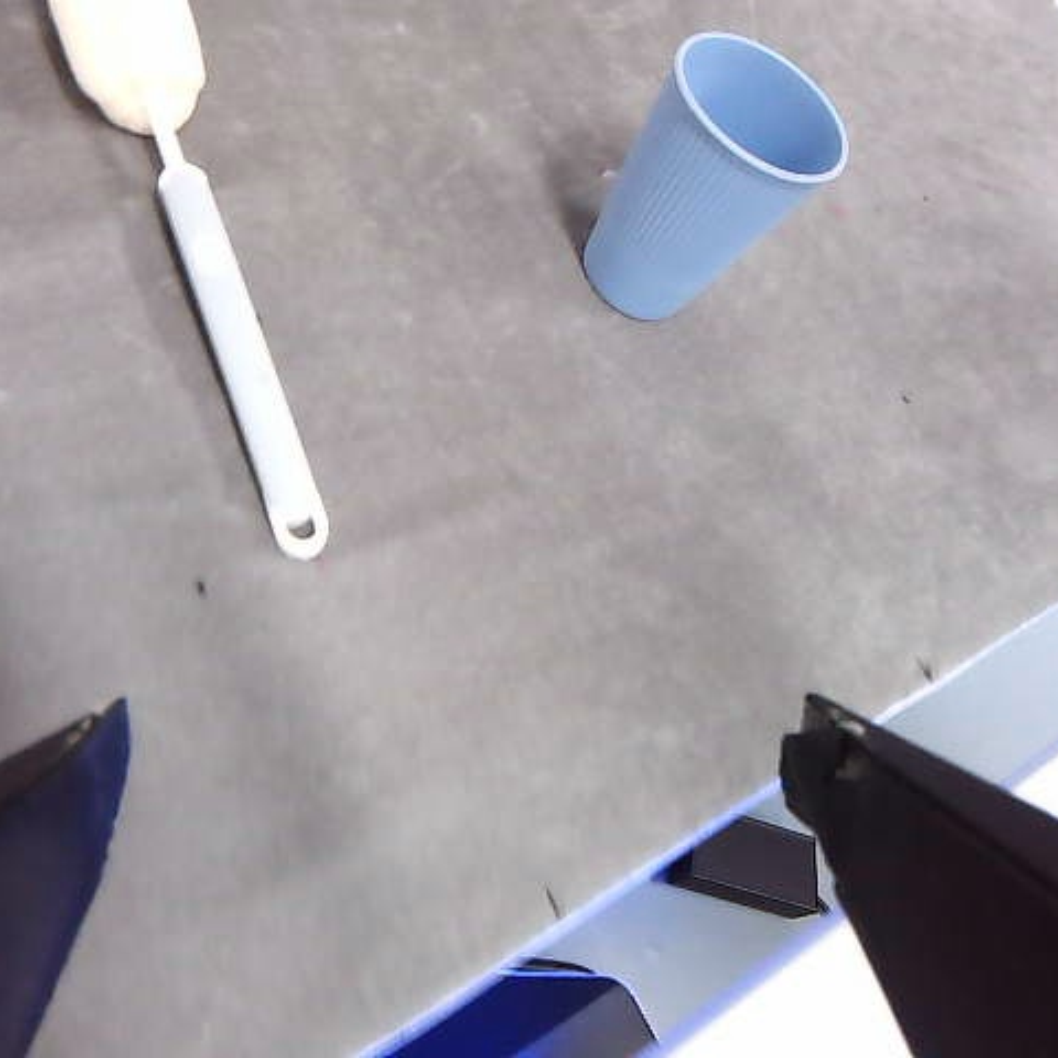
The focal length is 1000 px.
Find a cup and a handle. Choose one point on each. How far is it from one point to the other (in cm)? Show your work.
Cup: pixel (763, 111), depth ≈ 45.1 cm
Handle: pixel (294, 501), depth ≈ 35.6 cm
Gap across the image ≈ 26.4 cm
Depth gap = 45.1 − 35.6 = 9.5 cm
Distance = √(gap across the image² + depth gap²) = √(26.4² + 9.5²) = 28.1 cm
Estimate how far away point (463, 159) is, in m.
0.490
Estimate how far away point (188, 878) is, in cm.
29.8
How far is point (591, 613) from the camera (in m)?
0.396
